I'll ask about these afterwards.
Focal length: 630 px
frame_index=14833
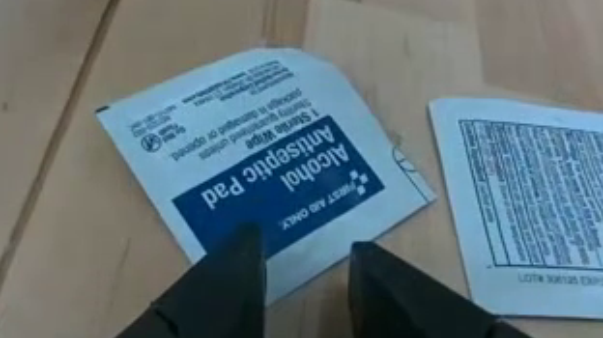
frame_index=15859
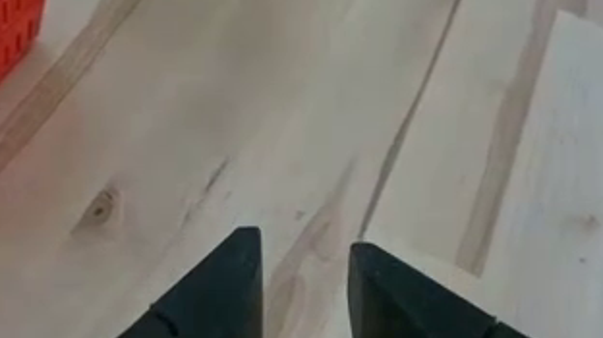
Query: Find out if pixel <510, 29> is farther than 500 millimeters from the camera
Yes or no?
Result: no
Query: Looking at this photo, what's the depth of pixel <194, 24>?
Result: ~253 millimeters
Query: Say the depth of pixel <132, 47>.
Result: ~240 millimeters
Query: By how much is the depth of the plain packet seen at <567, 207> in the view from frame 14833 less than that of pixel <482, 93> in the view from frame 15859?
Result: 146 millimeters
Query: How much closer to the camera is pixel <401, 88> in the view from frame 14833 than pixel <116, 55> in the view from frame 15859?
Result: 104 millimeters
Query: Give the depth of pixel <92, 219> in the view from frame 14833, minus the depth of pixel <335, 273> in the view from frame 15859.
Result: -110 millimeters
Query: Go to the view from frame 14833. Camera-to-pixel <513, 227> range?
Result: ~120 millimeters
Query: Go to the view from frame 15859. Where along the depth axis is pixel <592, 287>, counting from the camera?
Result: ~235 millimeters
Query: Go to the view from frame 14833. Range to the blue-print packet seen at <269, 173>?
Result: ~116 millimeters
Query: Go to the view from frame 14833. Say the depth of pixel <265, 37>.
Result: ~131 millimeters
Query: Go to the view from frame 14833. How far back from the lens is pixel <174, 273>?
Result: ~102 millimeters
